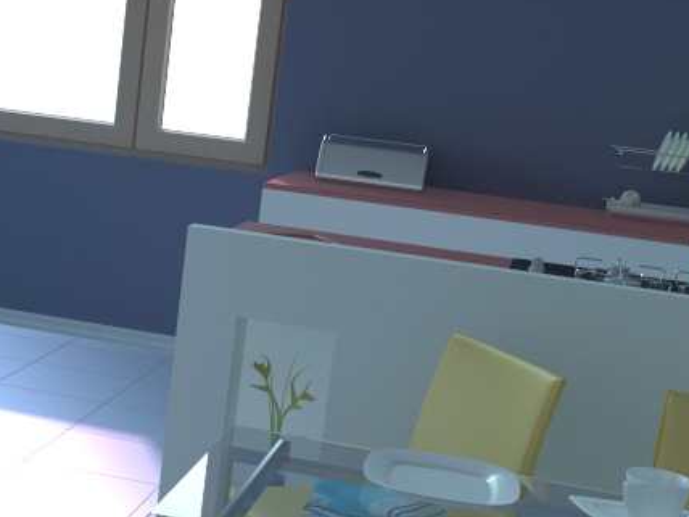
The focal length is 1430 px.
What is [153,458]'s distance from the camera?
159 inches

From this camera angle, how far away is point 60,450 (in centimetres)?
399

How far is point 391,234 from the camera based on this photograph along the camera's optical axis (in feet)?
15.1

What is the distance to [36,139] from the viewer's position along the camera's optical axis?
543 centimetres

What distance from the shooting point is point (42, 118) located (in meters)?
5.40

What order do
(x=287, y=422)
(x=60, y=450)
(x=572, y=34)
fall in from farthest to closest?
(x=572, y=34) → (x=60, y=450) → (x=287, y=422)

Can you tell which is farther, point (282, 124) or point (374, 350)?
point (282, 124)

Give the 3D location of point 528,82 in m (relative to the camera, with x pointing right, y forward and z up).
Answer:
(0.63, 5.07, 0.60)

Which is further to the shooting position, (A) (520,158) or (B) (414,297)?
(A) (520,158)

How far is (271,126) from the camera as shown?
529cm

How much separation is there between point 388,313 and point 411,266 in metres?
0.11

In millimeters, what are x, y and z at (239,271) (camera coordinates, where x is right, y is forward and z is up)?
(-225, 3041, -27)

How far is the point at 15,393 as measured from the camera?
4505 millimetres

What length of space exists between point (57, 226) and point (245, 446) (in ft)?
11.0

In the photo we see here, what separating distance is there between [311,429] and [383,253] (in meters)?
0.62

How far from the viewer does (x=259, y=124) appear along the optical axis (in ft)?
17.3

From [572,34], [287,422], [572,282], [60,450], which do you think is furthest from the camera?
[572,34]

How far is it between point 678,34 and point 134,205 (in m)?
2.00

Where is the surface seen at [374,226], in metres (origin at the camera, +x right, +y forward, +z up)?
(0.09, 4.61, 0.10)

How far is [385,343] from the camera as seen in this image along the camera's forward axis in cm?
301

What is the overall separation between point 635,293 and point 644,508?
964 mm

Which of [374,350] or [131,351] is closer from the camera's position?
[374,350]

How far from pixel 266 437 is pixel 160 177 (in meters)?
3.15
